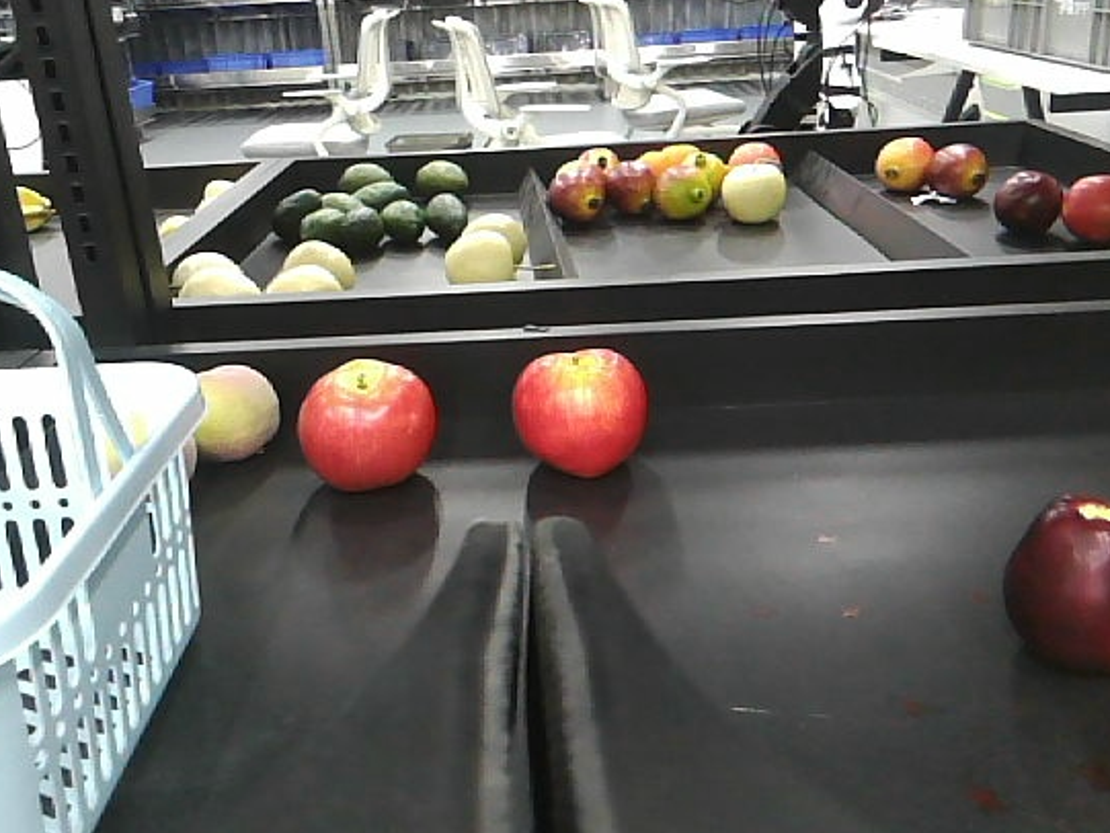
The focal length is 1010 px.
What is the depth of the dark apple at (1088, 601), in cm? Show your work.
Real size: about 8.4 cm
Opposite edges: (1084, 672), (1095, 498)
Size in the image = sqrt((1095 - 1084)^2 + (672 - 498)^2) = 174 px
Distance from the camera = focal length * real size / size in the image = 1010 * 8.4 / 174 = 48.8 cm
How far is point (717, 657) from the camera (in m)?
0.544
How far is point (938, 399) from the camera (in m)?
0.830
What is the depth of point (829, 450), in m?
0.760
